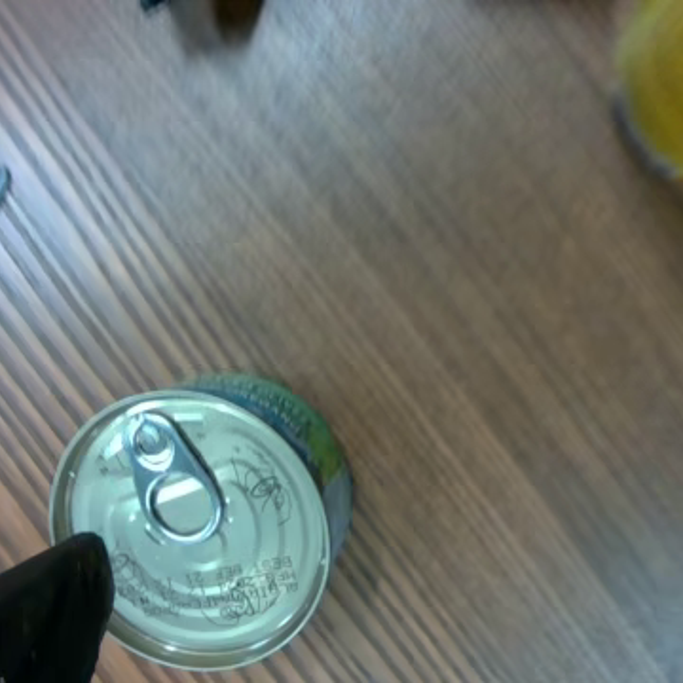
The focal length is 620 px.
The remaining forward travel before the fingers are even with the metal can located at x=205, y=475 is 3.9 cm.
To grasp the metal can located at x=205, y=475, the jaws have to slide left.
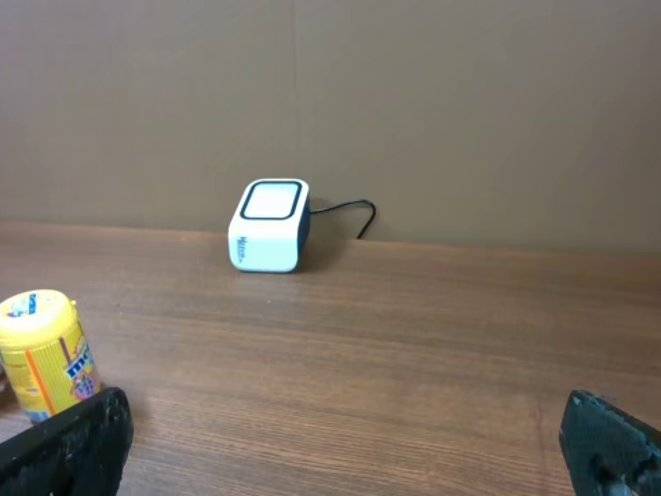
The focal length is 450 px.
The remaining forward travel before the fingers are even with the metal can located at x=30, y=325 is 19.0 cm.
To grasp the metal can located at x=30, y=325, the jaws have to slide left.
